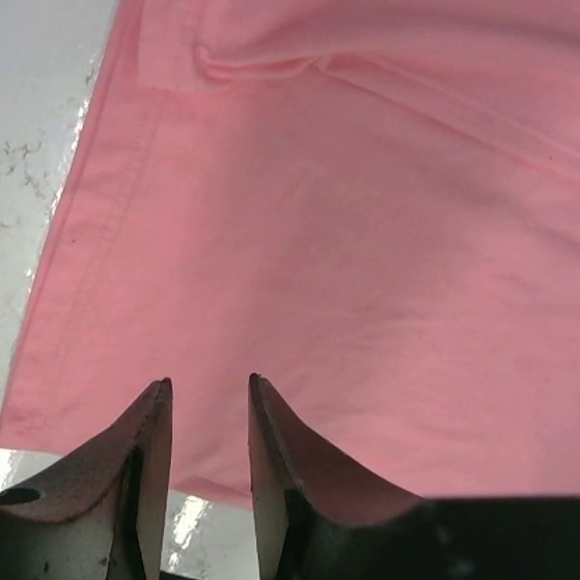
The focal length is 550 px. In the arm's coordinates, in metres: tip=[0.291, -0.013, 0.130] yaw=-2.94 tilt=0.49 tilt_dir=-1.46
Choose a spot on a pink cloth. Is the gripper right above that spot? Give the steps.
Pink cloth: pixel (369, 195)
Where the gripper would land: (198, 267)
Error right in the picture ≈ 0.078 m
Error up in the picture ≈ 0.032 m
Picture right, in the arm's axes = (cos(yaw), sin(yaw)) = (cos(-2.94), sin(-2.94)) = (-0.980, -0.200)
Picture up, in the arm's axes = (-sin(yaw), cos(yaw)) = (0.200, -0.980)
Move = error right * picture right + error up * picture up = 0.078 * (-0.980, -0.200) + 0.032 * (0.200, -0.980) = (-0.070, -0.047) m
Goal = tip + move = (0.291, -0.013) + (-0.070, -0.047) = (0.221, -0.060) m
Distance to move = sqrt((-0.070)^2 + (-0.047)^2) = 0.084 m
Lined up (within 0.02 m)? 0.084 >= 0.02, so no
